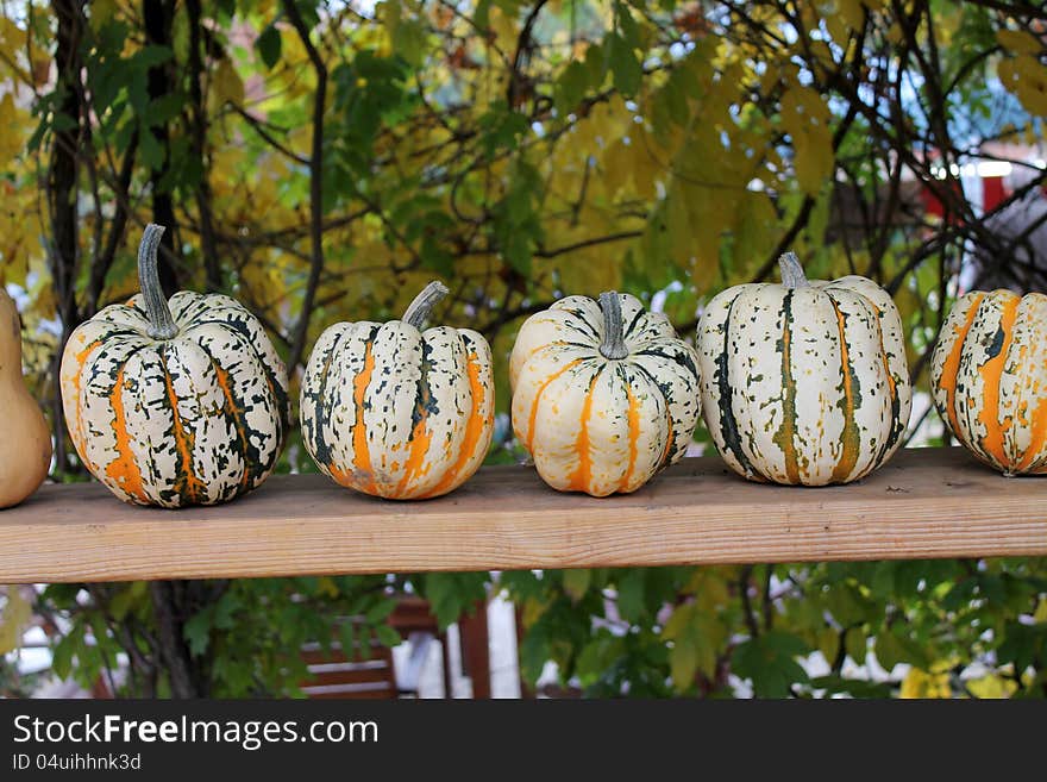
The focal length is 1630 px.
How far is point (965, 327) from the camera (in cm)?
95.8
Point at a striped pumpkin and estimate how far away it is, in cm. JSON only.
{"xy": [175, 394], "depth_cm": 89.5}
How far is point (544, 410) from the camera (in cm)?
90.0
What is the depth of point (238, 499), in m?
0.942
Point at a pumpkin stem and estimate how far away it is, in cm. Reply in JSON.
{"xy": [152, 286], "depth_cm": 92.5}
